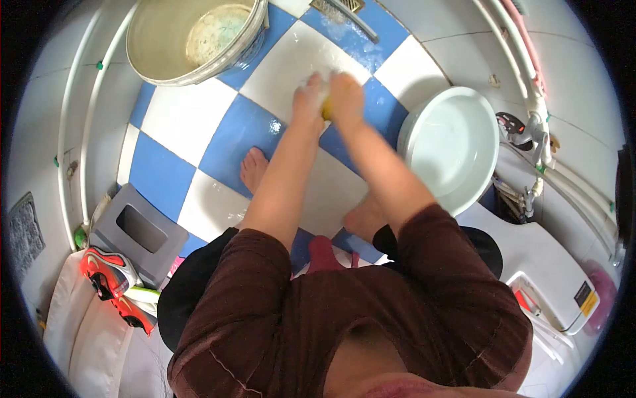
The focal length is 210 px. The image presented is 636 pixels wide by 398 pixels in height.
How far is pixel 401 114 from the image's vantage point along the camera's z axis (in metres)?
0.523

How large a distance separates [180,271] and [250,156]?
33.4cm

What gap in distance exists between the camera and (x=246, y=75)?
0.421 metres

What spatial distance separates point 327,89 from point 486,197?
79.8 centimetres

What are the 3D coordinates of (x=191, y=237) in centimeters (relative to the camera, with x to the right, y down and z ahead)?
(-44.9, 14.6, 60.8)

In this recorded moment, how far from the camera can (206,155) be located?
1.664 feet

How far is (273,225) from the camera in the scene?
12.66 inches

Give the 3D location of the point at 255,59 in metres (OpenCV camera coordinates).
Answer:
(-0.154, -0.334, 0.399)

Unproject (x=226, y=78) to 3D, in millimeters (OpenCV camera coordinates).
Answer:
(-233, -297, 415)

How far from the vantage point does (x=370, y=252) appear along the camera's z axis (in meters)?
0.789

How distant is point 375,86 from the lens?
479 millimetres

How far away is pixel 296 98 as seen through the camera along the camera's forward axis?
32.9cm

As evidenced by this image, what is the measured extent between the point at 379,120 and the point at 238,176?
42.4 centimetres

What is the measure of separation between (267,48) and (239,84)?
0.117 meters

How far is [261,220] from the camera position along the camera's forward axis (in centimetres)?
31.7

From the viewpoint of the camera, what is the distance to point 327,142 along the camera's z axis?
52.2cm

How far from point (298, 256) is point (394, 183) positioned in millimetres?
448
